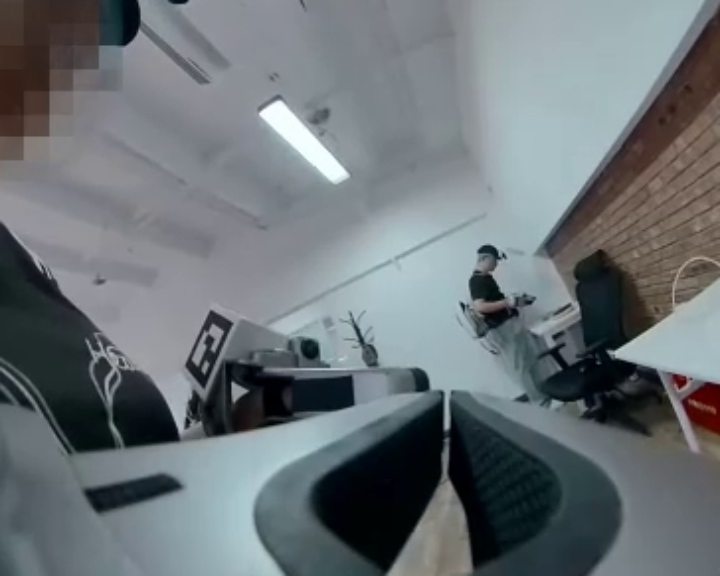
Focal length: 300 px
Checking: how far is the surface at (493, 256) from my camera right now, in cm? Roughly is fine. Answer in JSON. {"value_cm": 286}
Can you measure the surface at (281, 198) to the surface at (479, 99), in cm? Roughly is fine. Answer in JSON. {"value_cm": 261}
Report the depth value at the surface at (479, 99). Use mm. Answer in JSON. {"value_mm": 2073}
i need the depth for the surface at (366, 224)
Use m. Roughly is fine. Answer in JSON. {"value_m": 3.73}
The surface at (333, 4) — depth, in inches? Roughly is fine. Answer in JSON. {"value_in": 59}
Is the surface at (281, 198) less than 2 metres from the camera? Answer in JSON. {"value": false}
